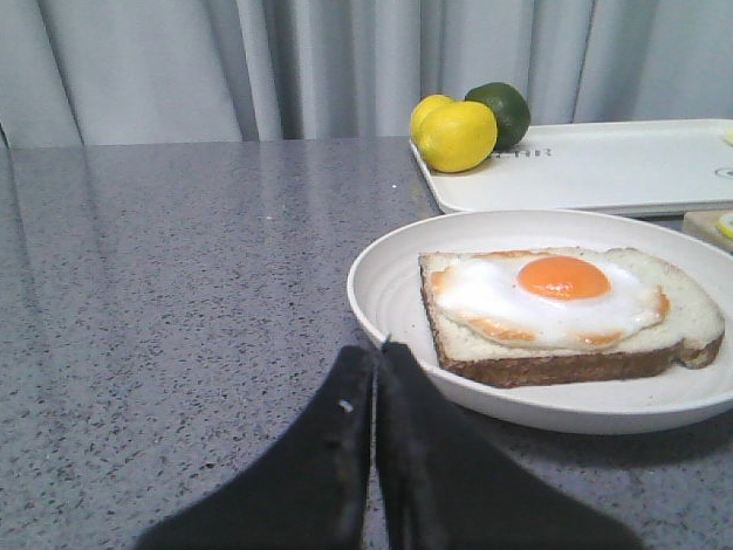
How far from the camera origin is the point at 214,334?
0.298 metres

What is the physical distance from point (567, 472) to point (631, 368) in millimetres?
62

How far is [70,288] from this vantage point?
0.351 metres

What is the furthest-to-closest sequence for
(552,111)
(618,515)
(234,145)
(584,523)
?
(552,111) > (234,145) > (618,515) > (584,523)

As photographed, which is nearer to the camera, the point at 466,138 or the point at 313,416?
the point at 313,416

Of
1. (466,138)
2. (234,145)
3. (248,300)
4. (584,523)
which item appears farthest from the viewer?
(234,145)

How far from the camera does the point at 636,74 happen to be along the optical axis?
28.01 inches

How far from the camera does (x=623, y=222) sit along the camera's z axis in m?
0.344

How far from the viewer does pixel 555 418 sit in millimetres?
200

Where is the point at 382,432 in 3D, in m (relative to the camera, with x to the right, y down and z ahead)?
(0.003, 0.028, 0.103)

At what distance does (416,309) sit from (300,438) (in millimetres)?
232

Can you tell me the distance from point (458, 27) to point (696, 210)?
0.375m

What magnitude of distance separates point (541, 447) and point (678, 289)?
0.124m

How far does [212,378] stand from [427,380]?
187 mm

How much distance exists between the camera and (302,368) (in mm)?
270

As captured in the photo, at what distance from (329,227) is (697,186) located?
322 mm

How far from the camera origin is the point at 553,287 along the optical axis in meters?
0.274

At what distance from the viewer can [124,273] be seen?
1.204 feet

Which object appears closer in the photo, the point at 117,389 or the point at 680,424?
the point at 680,424

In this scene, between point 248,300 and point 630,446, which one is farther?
point 248,300

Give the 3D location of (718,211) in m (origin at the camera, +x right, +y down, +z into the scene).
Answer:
(0.238, -0.043, 0.390)

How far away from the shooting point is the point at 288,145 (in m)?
0.646

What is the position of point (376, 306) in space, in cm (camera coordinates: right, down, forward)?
(0.5, 1.6, 29.8)
